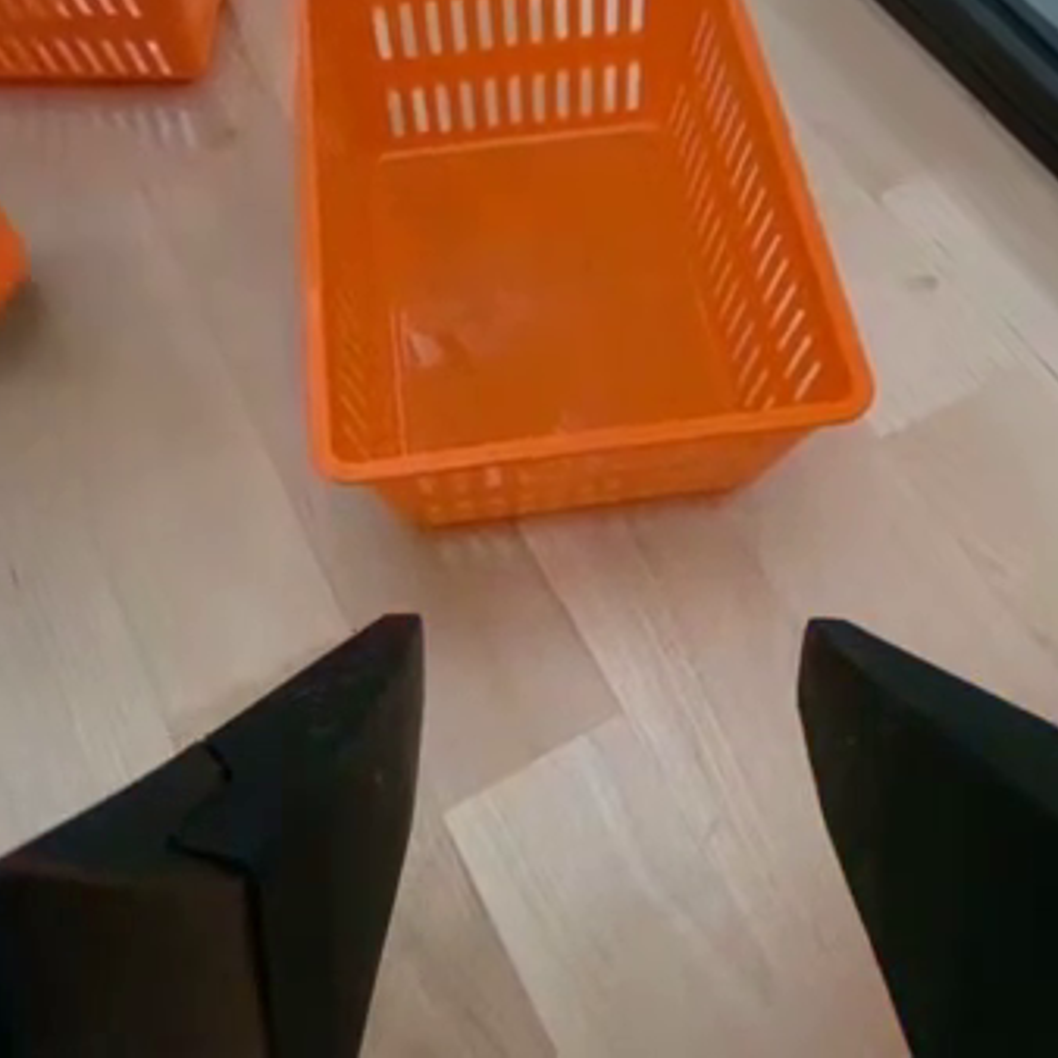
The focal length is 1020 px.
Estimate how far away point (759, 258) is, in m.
0.25
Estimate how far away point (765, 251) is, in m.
0.24
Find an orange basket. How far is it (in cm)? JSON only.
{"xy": [583, 339], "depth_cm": 27.7}
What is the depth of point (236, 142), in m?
0.31
